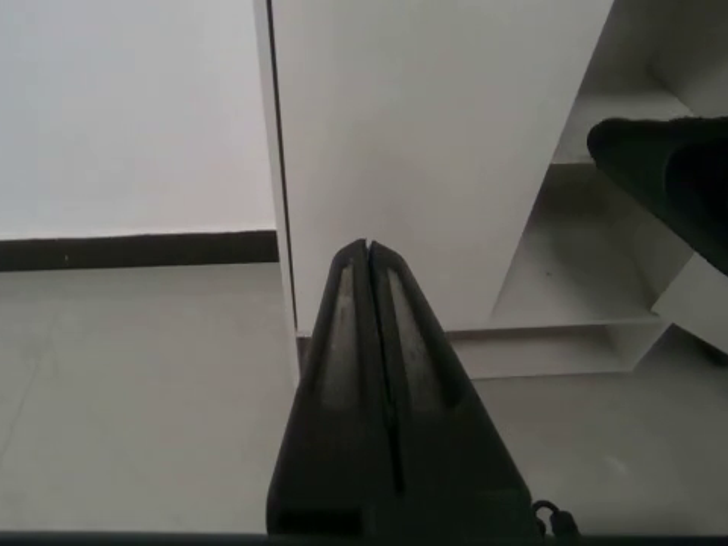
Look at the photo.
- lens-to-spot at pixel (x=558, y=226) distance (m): 0.678
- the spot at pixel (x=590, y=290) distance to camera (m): 0.627
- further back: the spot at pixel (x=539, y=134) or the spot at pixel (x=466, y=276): spot at pixel (x=466, y=276)
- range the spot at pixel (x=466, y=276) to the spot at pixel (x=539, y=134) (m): 0.163
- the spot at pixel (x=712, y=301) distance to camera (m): 0.543
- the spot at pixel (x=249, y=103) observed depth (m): 0.575
